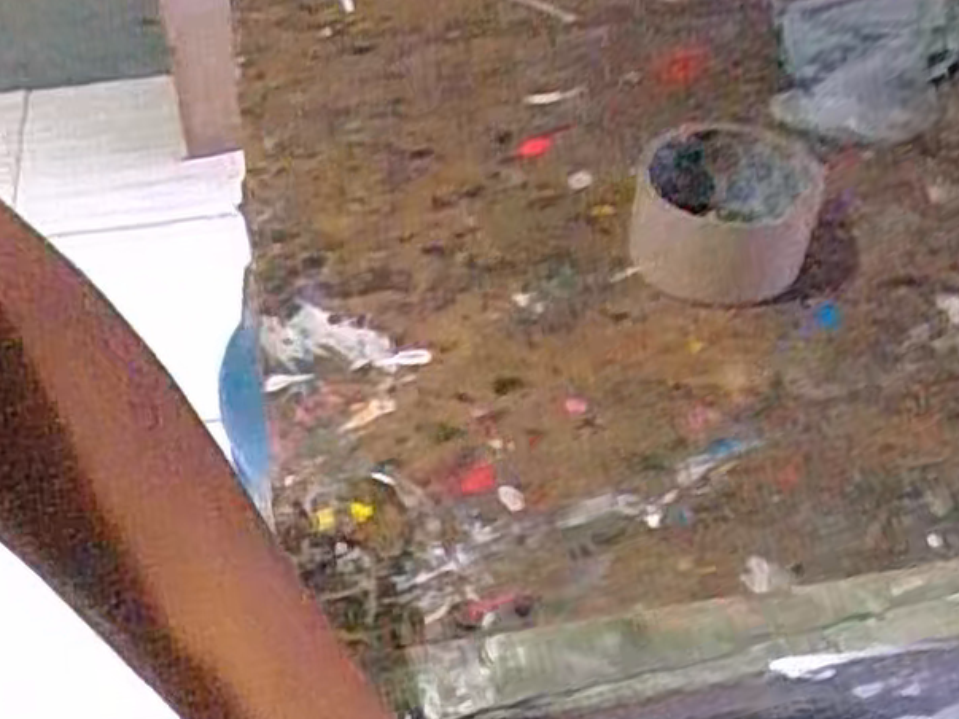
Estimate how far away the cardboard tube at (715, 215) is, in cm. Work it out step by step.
Edges: (630, 210), (821, 210)
True size ~ 9.4 cm
Size in the image = 821 - 630 = 191 px
Focal length ~ 1170 px
Depth = focal length * true size / size in the image = 1170 * 9.4 / 191 = 57.6 cm
